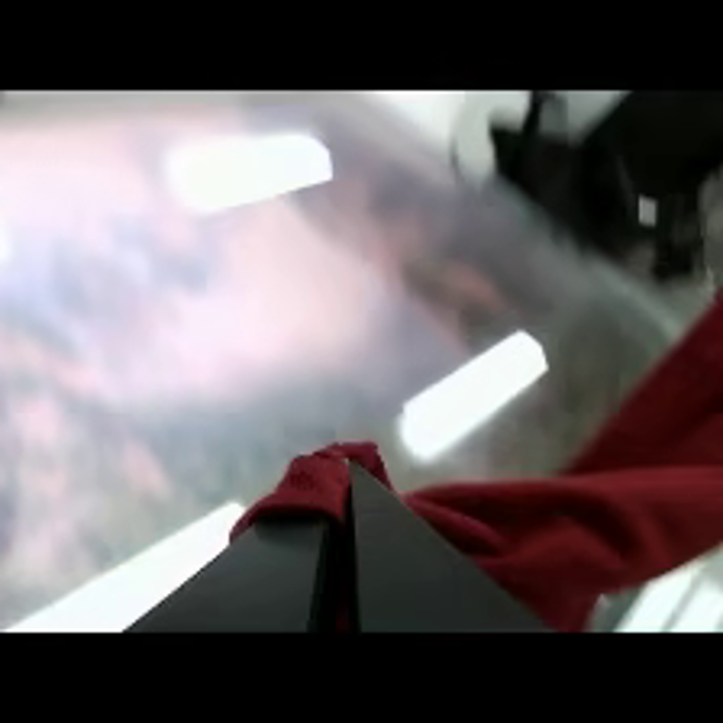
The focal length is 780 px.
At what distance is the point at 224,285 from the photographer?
0.836m

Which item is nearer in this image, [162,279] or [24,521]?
[24,521]

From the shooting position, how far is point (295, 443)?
2.399ft

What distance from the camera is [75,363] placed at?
0.695 m

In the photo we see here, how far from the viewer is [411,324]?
92.5 cm

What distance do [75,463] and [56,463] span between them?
15mm

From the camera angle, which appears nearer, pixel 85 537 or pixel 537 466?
pixel 85 537

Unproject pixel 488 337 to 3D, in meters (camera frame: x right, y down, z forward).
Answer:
(0.189, -0.046, 0.966)

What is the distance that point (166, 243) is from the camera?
33.33 inches

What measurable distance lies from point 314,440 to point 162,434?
14.7cm

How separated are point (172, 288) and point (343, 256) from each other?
0.798 ft

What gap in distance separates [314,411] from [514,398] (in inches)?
10.62

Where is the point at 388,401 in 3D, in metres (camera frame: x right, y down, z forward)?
(0.055, 0.030, 0.818)

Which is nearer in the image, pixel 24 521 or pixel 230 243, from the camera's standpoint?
pixel 24 521

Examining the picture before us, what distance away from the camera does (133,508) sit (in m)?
0.625

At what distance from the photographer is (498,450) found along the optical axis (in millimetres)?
836

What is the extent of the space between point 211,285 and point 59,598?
0.378 metres

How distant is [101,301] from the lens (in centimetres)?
75.3

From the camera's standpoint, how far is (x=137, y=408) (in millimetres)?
690

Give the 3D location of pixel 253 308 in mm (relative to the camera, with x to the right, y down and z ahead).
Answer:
(-89, -70, 831)

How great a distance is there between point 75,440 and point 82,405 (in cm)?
3.8
